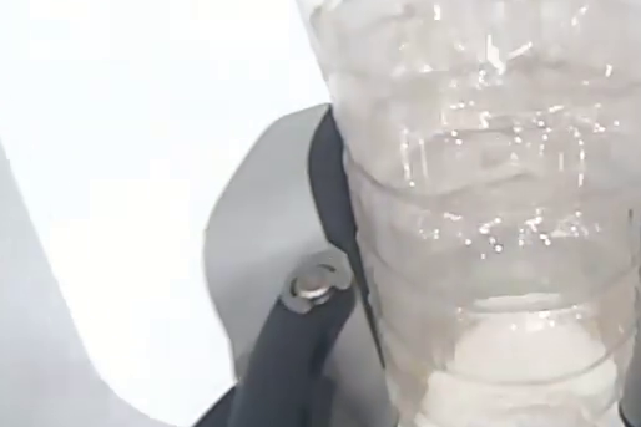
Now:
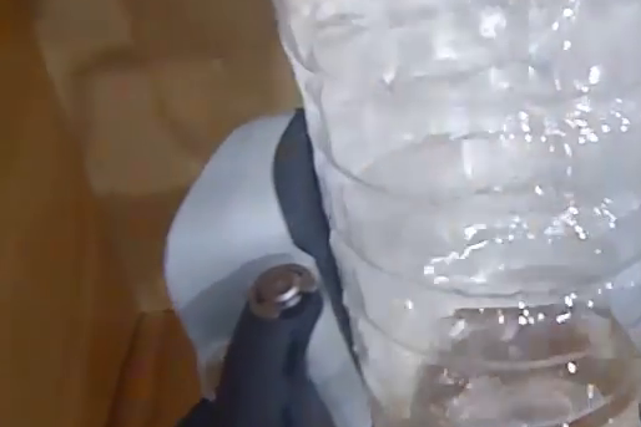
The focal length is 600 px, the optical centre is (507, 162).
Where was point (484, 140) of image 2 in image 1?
moved
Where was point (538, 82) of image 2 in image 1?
moved
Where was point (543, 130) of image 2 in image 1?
moved
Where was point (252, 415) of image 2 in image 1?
on the gripper
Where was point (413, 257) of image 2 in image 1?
moved
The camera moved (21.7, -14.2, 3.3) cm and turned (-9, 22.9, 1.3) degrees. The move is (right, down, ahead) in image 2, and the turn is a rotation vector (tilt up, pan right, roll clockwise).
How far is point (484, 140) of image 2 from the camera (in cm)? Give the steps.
Same point in image 1: it moved, so can't triangulate
Depth ≈ 8.4 cm
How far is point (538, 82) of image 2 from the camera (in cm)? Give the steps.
Same point in image 1: it moved, so can't triangulate
Depth ≈ 8.1 cm
